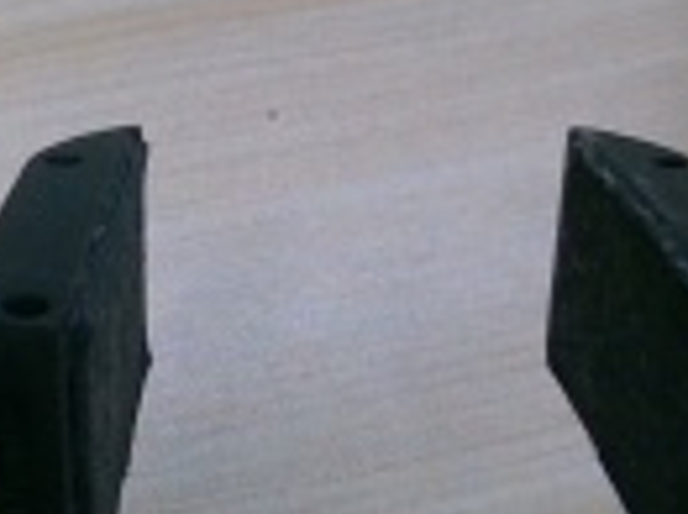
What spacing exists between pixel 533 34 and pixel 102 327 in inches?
4.43

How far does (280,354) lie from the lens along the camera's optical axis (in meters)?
0.147

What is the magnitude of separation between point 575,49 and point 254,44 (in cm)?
5.0

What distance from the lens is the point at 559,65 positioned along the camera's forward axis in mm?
178

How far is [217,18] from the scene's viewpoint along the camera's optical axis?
0.565 ft

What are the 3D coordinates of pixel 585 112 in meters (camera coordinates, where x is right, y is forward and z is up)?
(0.036, 0.174, 0.022)

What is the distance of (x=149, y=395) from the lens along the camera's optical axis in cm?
14.1

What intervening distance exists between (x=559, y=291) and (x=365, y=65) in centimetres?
6.6

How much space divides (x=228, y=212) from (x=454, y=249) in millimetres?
31

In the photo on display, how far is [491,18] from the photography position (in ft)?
0.592

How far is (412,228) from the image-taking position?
159 millimetres

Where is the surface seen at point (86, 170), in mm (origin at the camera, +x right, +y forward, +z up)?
(-22, 98, 8)

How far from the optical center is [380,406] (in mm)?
145

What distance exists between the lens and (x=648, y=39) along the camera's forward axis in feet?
0.602

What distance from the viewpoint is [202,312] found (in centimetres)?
14.8

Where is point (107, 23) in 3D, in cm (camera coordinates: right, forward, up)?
(-3.6, 16.8, 3.5)
